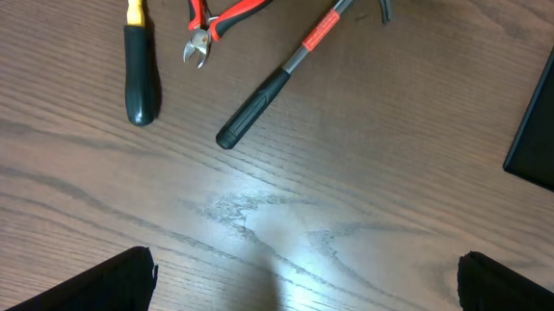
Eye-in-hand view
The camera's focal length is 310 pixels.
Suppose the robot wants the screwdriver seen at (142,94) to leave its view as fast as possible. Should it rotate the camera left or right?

right

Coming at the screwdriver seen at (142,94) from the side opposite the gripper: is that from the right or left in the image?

left

